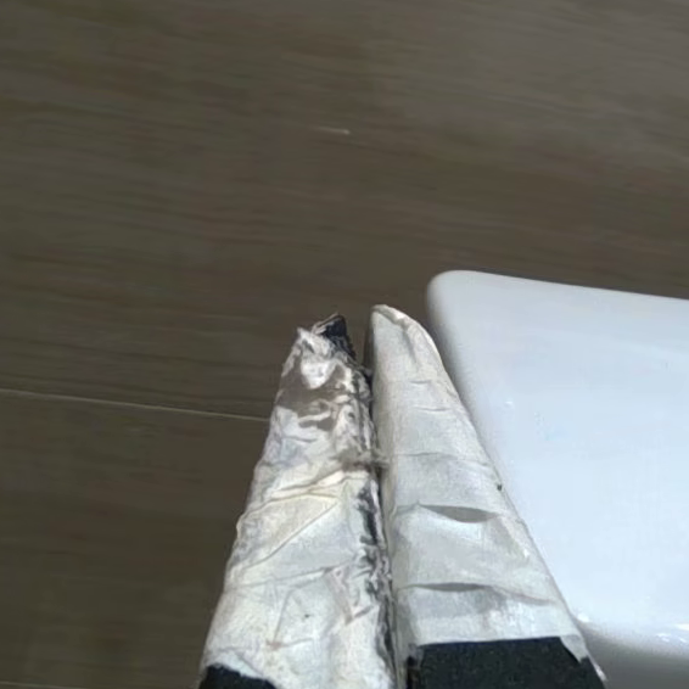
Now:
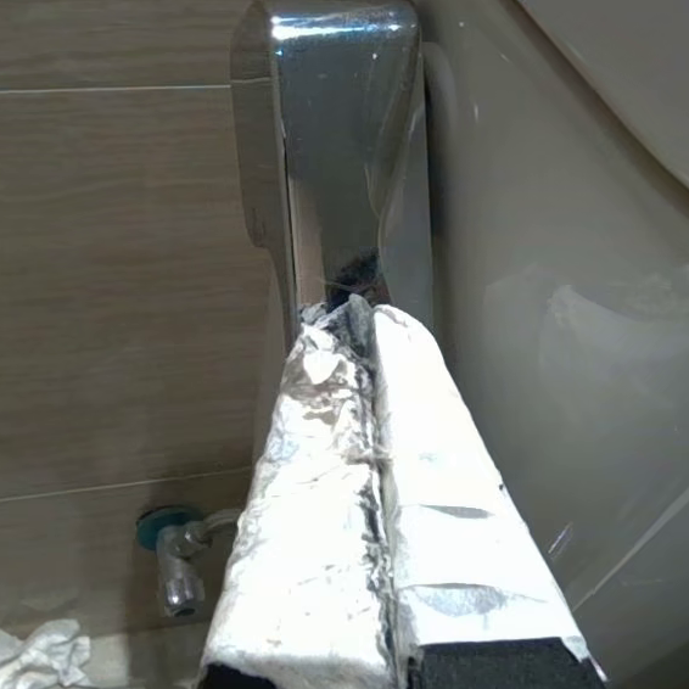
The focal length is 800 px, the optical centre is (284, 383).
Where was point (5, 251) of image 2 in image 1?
[151, 508]
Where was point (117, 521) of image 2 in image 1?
out of view
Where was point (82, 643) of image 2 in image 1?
out of view
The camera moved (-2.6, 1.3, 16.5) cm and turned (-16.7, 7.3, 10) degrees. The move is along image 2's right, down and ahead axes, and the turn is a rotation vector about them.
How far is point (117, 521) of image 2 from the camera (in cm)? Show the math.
Same point in image 1: out of view, so can't triangulate
Depth by eye ≈ 63.9 cm
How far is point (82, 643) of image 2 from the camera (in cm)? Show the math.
Same point in image 1: out of view, so can't triangulate
Depth by eye ≈ 78.5 cm
